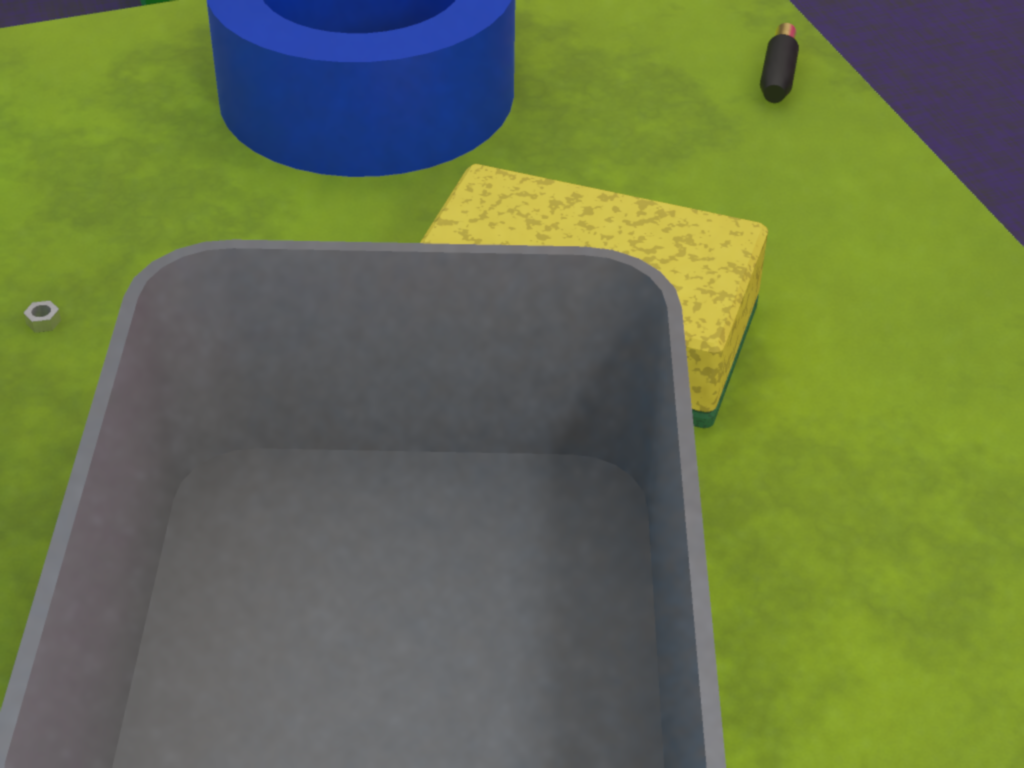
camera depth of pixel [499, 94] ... 62.4cm.
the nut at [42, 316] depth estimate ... 54.8cm.
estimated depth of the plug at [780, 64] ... 64.7cm.
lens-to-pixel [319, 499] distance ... 48.4cm.
